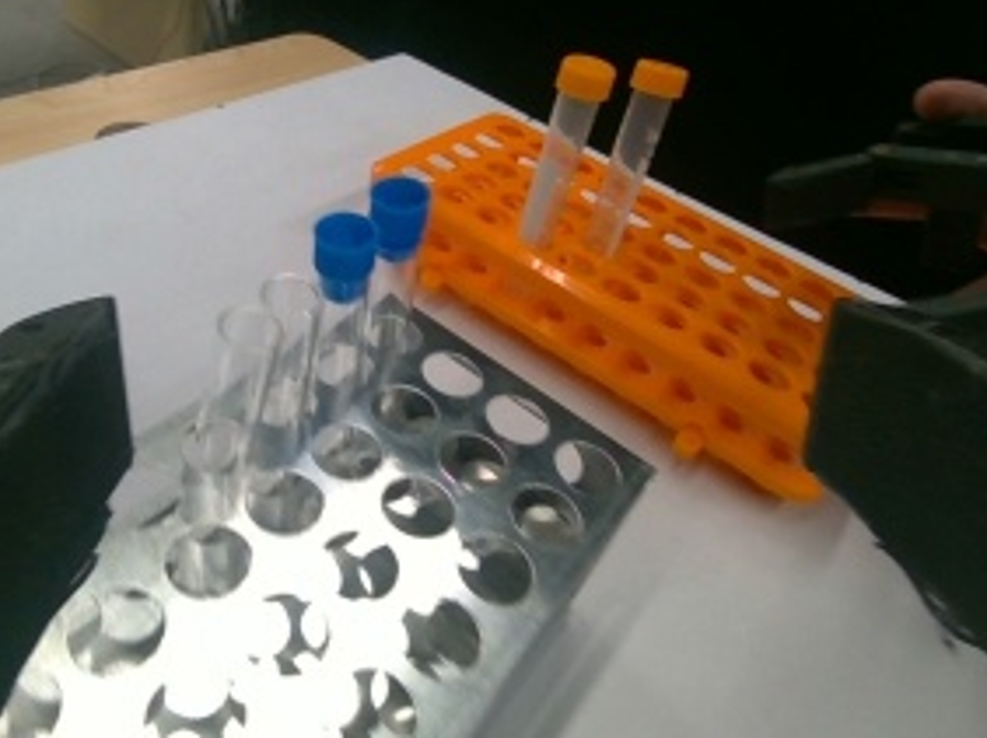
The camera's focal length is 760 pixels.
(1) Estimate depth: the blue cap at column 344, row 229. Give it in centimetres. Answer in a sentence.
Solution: The blue cap at column 344, row 229 is at a depth of 18.8 centimetres.
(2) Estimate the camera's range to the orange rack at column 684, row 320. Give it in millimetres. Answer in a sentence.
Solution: Looking through the camera, the orange rack at column 684, row 320 is about 322 millimetres away.
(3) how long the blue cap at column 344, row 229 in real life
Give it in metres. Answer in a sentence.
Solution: The span of the blue cap at column 344, row 229 along its longest direction is 0.021 metres.
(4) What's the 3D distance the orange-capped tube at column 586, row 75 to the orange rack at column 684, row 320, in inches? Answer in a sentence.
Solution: The orange-capped tube at column 586, row 75 and the orange rack at column 684, row 320 are 4.4 inches apart.
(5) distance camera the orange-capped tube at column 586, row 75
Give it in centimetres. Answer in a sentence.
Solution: In camera coordinates, the orange-capped tube at column 586, row 75 has a depth of 29.1 centimetres.
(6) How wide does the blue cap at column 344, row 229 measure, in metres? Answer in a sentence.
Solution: Edge to edge, the blue cap at column 344, row 229 spans 0.014 metres.
